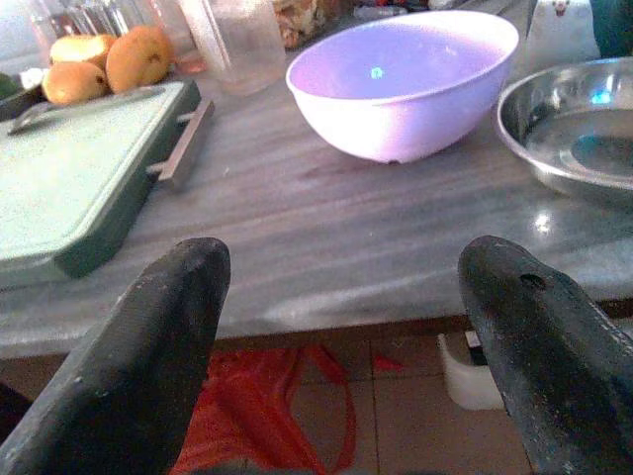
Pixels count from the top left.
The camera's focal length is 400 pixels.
Input: Let me know whether pixel (48,237) is farther from the camera than 0.56 metres. True or false?
Output: false
Input: Let me know whether pixel (185,345) is farther from the camera than 0.03 metres. True or false?
Output: true
Input: Let me know whether pixel (336,240) is farther from the camera than 0.1 metres. True or false?
Output: true
Input: Let me know whether pixel (38,406) is farther from the camera than 0.04 metres. True or false?
Output: true
Input: Let me know whether pixel (295,276) is farther from the camera than 0.16 metres. True or false?
Output: true
Input: Let me know whether pixel (128,268) is farther from the camera than 0.14 metres. True or false?
Output: true
Input: Please report the distance between the lens and pixel (364,240). Use meters. Round it.
Output: approx. 0.22 metres
Input: What's the length of the vector from pixel (364,240) to pixel (128,268), in meters? Round it.
Output: approx. 0.15 metres
